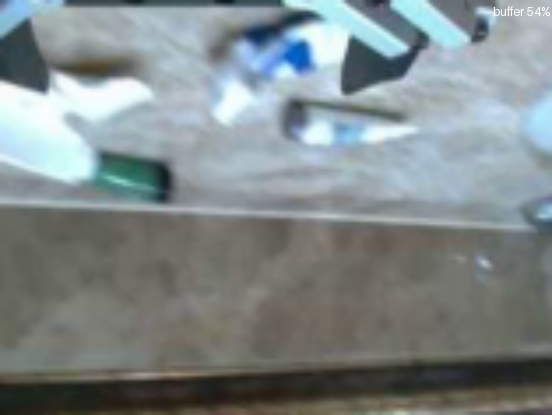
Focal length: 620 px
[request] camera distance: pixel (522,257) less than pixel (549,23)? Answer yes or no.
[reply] no
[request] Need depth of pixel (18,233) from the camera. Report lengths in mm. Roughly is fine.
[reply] 569 millimetres
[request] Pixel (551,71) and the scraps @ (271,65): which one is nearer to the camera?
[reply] the scraps @ (271,65)
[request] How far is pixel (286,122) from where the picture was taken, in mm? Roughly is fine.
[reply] 488 millimetres
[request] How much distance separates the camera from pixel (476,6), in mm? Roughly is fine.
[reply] 166 millimetres
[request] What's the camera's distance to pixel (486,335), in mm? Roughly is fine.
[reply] 766 millimetres
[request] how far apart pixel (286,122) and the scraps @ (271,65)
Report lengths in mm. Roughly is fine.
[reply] 82 millimetres
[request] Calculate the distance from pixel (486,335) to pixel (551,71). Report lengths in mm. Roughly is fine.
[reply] 332 millimetres
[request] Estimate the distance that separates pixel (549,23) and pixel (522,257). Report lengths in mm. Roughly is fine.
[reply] 414 millimetres
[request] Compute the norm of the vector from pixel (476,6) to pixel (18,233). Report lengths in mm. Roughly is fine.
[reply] 504 millimetres
